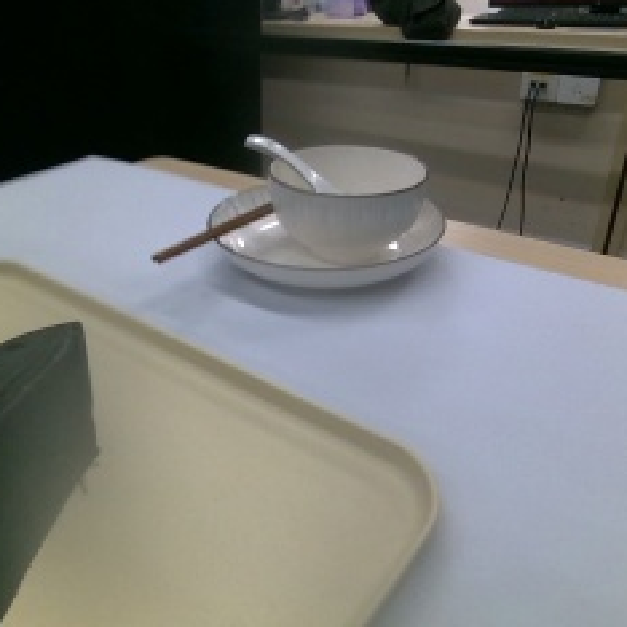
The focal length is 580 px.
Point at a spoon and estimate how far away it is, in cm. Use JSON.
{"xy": [261, 143], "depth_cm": 43.7}
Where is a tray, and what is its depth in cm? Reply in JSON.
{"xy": [247, 518], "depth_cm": 23.7}
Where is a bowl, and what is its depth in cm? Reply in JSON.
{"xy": [346, 226], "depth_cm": 38.5}
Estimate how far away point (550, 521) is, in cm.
23.8
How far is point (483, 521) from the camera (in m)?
0.24
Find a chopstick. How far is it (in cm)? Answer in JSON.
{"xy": [247, 218], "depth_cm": 43.6}
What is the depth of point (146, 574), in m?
0.22
